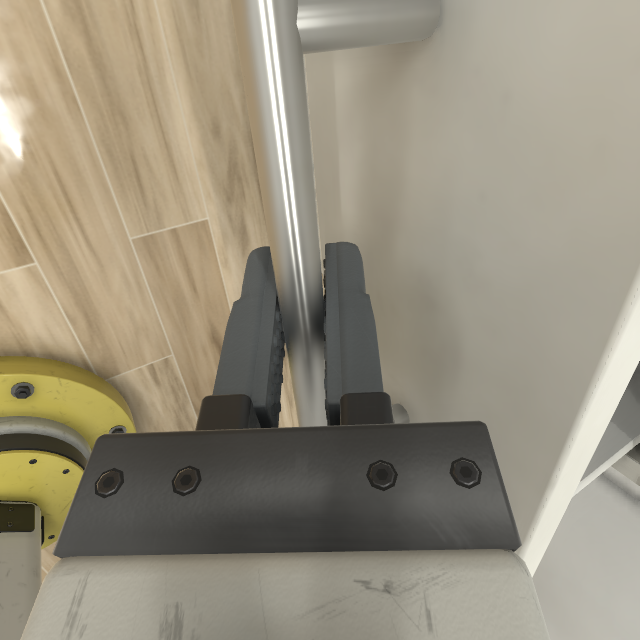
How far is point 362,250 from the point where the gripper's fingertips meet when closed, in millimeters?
27

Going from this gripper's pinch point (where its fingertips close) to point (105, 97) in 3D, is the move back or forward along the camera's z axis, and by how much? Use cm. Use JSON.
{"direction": "forward", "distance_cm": 35.3}

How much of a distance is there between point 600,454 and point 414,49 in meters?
0.27

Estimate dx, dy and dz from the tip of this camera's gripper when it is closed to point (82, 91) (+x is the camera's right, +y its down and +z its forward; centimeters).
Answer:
(-26.9, -24.5, 33.9)

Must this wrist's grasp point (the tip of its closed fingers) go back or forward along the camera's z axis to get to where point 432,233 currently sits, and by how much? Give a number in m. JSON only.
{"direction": "back", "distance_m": 0.018}

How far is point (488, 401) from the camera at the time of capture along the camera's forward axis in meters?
0.12

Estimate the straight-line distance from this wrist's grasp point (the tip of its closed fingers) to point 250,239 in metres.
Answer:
0.56

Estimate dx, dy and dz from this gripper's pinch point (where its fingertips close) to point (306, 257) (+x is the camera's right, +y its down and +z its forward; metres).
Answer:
(0.001, 0.003, -0.033)

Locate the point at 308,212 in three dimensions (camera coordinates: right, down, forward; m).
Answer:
(-0.003, -0.024, 0.091)

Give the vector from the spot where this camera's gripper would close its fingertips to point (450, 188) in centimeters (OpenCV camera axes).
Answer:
(3.6, -1.5, -2.9)

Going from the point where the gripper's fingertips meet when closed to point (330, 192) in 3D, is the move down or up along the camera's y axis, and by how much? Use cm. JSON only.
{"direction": "up", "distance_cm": 3.0}

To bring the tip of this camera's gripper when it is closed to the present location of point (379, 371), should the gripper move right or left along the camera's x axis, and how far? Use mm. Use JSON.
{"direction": "right", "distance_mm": 17}

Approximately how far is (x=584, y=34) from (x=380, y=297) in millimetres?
92

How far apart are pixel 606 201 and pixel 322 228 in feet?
0.36

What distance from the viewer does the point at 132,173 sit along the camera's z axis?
533mm

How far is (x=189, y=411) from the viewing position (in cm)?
76.6

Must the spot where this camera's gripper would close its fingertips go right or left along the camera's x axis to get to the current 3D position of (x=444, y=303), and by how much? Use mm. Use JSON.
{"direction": "right", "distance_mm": 40}

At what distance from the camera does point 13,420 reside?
55.0cm

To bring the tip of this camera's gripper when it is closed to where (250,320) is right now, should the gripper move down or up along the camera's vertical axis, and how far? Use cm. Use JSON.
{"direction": "down", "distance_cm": 1.8}

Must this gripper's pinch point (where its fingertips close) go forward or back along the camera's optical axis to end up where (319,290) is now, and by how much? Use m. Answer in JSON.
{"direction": "back", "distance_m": 0.025}
